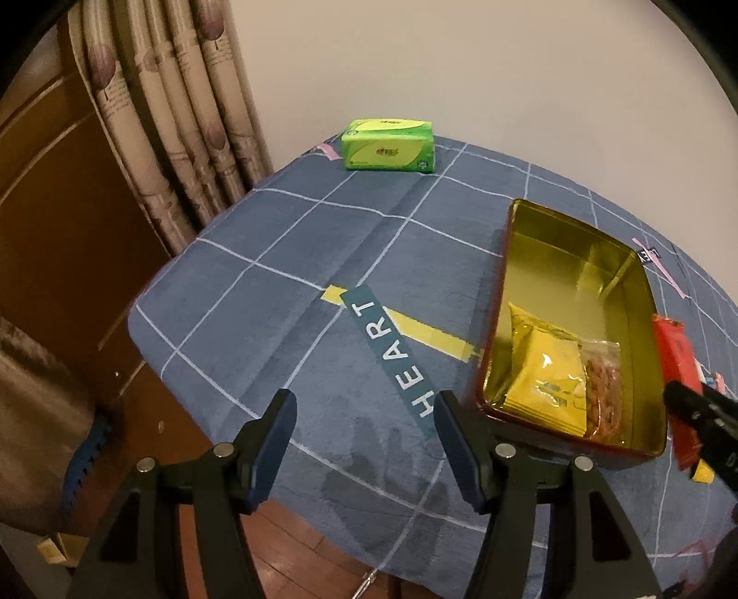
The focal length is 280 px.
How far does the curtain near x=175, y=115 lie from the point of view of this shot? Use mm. Estimated at 455 mm.
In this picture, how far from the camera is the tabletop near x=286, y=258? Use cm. 29.0 cm, roughly.
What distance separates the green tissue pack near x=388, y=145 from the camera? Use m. Estimated at 0.349 m.
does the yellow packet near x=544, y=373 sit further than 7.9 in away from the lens no
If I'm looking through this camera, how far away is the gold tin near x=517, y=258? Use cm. Roughly 26.9 cm.
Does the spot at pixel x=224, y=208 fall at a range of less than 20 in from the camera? no
